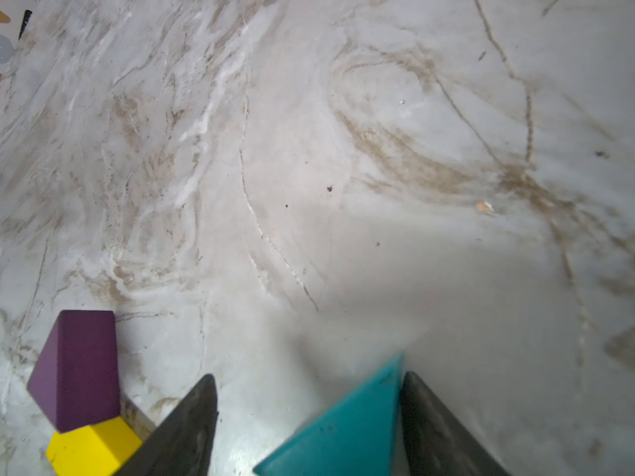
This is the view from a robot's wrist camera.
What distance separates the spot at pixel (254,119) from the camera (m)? 0.160 m
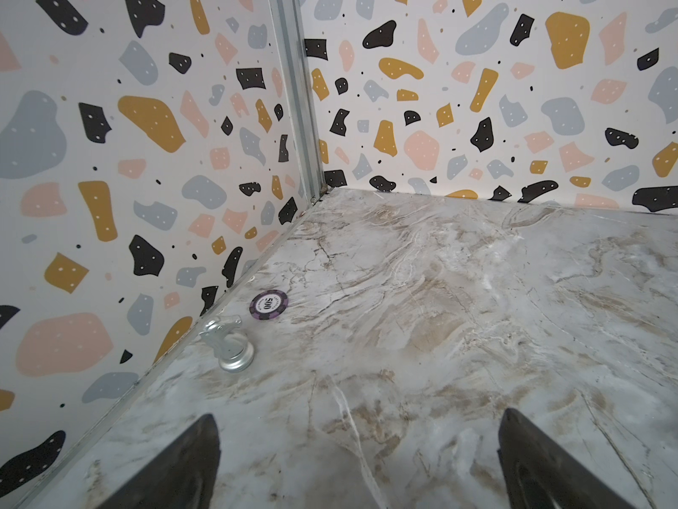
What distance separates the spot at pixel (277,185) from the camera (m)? 0.485 m
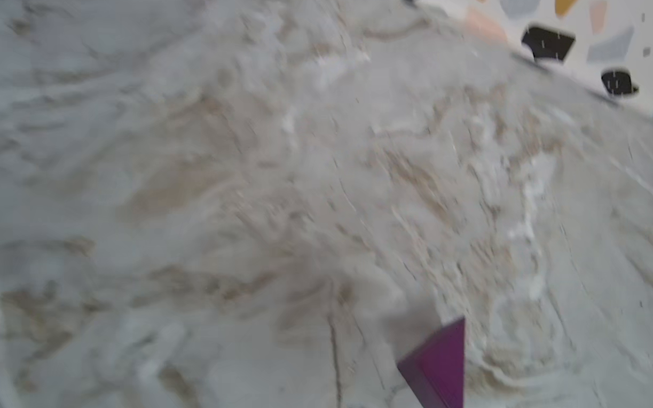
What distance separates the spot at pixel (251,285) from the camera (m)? 0.216 m
